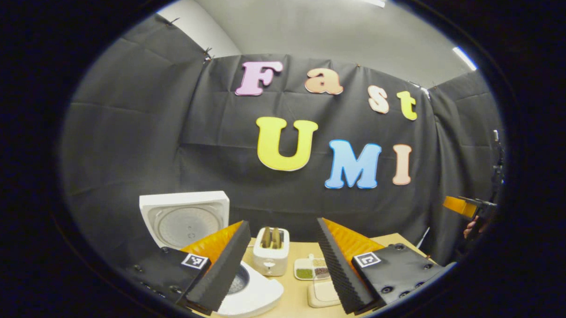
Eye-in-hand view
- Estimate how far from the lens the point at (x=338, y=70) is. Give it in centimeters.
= 86.1
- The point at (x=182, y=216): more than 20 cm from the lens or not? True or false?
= True
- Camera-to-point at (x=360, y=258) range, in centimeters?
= 6.0
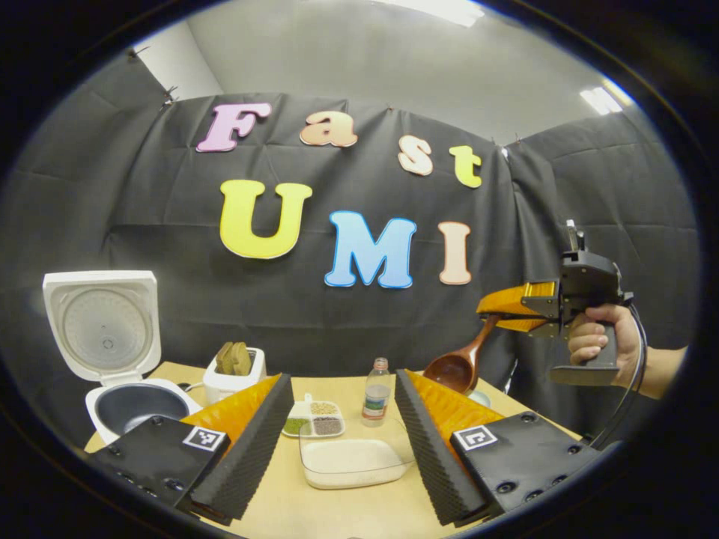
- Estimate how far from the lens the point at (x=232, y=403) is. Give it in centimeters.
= 9.0
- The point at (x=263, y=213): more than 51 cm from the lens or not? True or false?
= True
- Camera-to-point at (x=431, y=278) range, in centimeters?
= 104.0
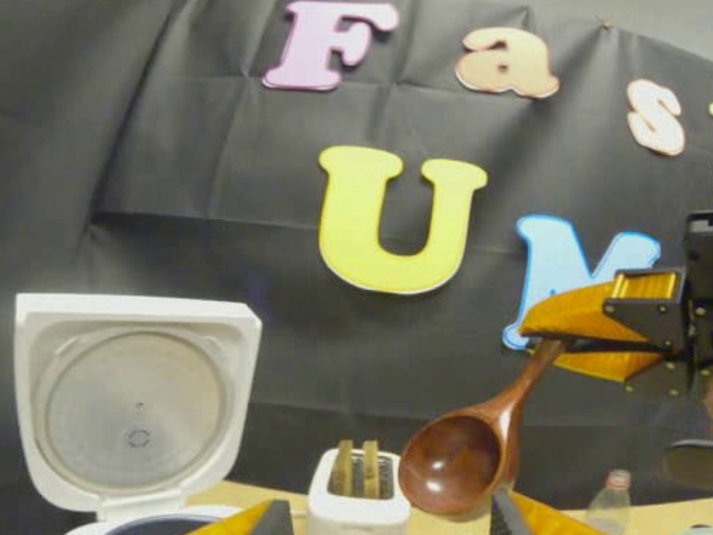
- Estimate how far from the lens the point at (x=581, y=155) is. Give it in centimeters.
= 96.7
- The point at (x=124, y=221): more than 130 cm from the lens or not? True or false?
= False
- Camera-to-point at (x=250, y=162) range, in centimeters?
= 98.4
